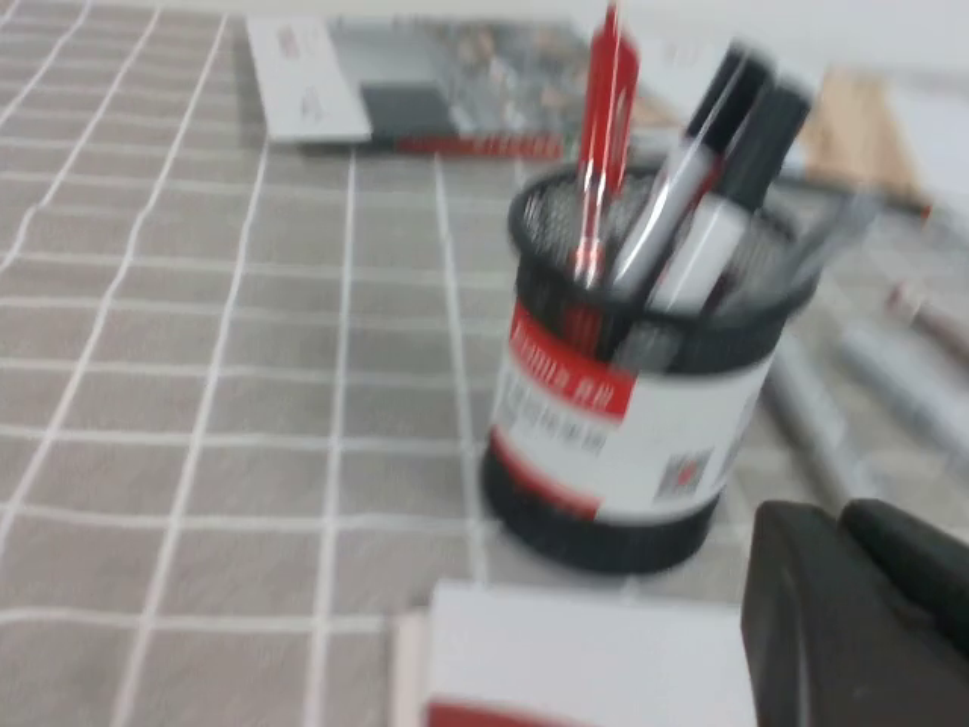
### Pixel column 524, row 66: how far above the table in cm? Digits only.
2.3

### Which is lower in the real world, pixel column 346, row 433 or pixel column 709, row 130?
pixel column 346, row 433

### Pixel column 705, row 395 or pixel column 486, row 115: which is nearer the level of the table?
pixel column 486, row 115

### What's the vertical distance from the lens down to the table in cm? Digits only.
22.6

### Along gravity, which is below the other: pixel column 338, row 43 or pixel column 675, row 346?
pixel column 338, row 43

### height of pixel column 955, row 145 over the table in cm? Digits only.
1.7

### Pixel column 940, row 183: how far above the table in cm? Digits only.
1.8

